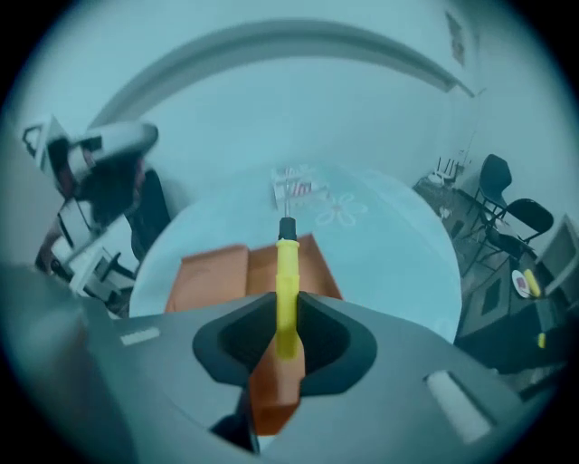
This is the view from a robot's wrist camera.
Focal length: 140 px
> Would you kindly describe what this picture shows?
A wide-angle wrist view shows a gripper holding a slim yellow object with a black tip above a table with an open orange-brown box, with chairs to the right and a robot arm to the left.
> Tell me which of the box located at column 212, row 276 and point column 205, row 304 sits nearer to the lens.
Point column 205, row 304
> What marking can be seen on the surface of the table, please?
There is a pale flower-like design on it.
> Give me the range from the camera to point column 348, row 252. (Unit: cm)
25.8 centimeters
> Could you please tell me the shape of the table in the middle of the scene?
Rounded
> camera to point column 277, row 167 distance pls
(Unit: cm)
83.6 centimeters
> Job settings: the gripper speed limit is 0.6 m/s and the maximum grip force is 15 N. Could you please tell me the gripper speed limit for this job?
0.6 m/s
